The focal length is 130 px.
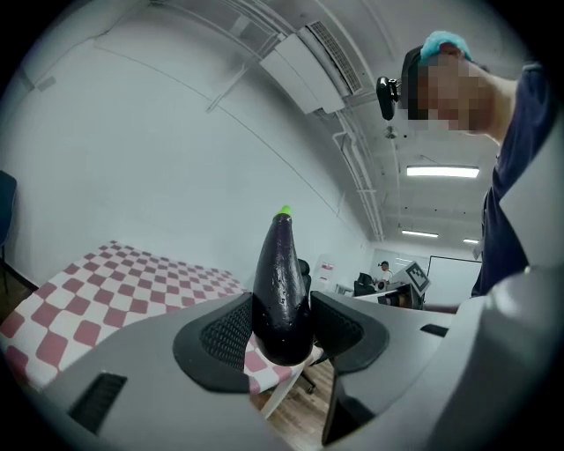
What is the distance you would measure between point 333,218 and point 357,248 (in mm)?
2035

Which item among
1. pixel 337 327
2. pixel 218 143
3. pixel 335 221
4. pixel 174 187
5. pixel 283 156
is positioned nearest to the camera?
pixel 337 327

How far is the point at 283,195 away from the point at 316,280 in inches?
58.53

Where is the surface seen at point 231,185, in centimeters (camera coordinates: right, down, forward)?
(-44.1, -36.6, 112.5)

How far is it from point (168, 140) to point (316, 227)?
6.845ft

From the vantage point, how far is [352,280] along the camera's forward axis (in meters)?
3.811

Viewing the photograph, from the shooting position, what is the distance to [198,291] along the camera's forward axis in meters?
0.620

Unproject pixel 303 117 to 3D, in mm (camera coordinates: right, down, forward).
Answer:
(353, -1660, 1683)

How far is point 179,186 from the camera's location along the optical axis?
84.1 cm

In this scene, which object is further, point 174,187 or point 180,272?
point 174,187

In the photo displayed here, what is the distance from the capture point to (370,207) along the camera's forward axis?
9.134ft

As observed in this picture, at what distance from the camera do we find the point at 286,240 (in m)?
0.128

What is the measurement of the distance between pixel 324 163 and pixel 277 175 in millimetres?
1165

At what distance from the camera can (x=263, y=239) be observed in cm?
141.3

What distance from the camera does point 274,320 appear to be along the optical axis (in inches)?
3.55

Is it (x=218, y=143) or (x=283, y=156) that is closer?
(x=218, y=143)

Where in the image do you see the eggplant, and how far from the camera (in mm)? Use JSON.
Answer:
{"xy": [280, 292], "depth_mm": 101}

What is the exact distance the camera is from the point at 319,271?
2096mm
